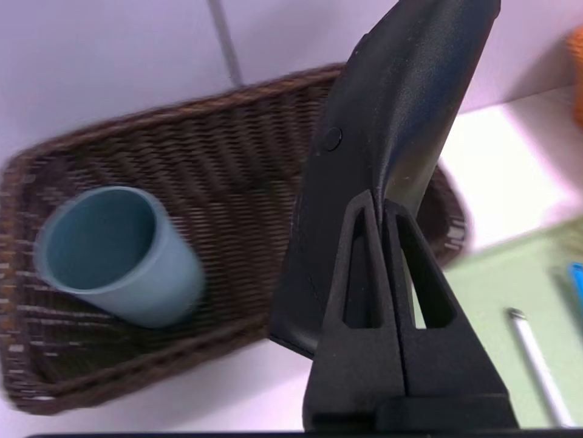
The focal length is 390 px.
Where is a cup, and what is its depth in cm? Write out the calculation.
Position in the image: (116, 256)
Edge pixels: (50, 216), (205, 288)
Span in the image = √((205 − 50)² + (288 − 216)²) = 171 px
Actual span ≈ 11.9 cm
Depth = focal length × actual span / span in the image = 390 × 11.9 / 171 = 27.1 cm
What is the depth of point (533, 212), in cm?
38.2
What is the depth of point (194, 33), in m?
0.273
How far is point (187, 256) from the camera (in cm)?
28.6
